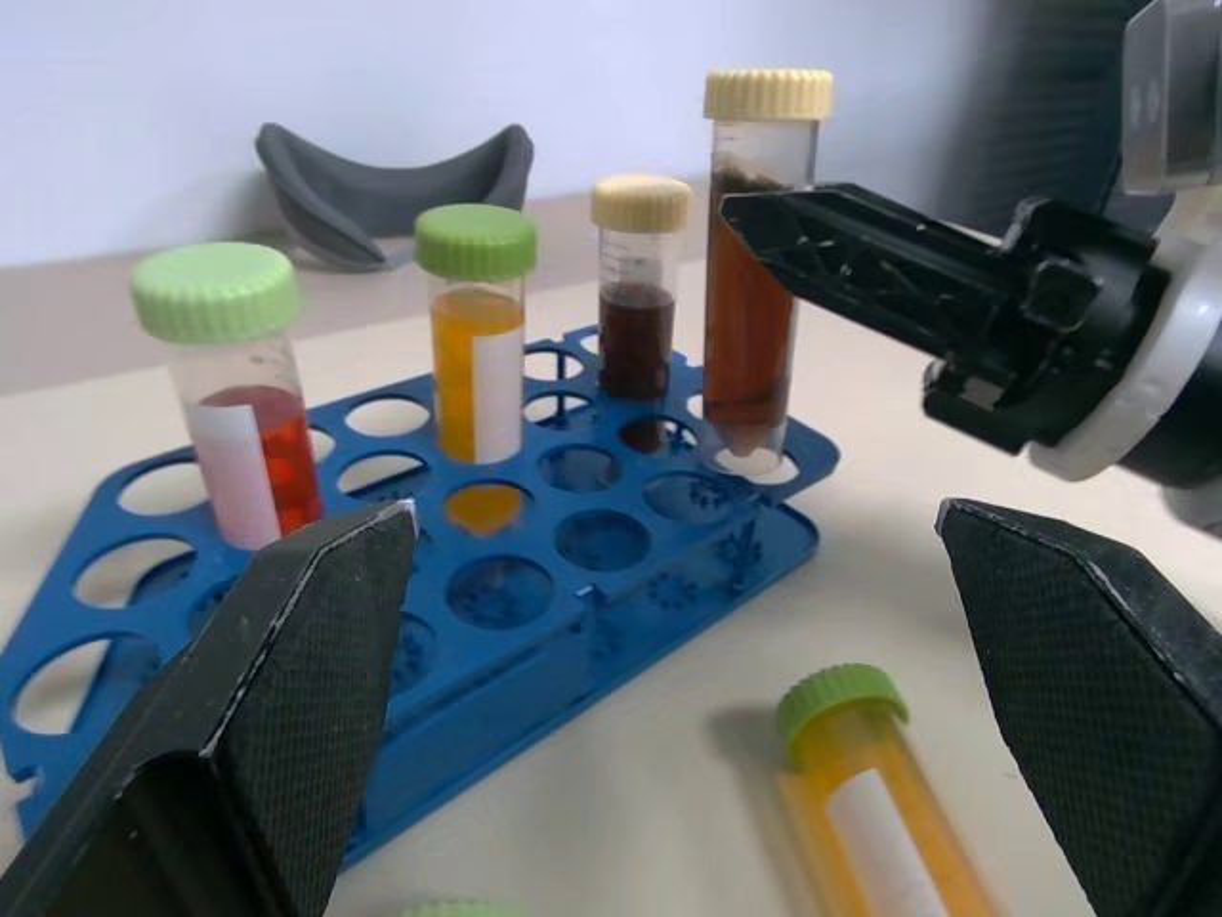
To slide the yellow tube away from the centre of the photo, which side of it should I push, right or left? left
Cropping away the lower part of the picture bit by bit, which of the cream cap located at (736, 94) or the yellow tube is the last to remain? the cream cap
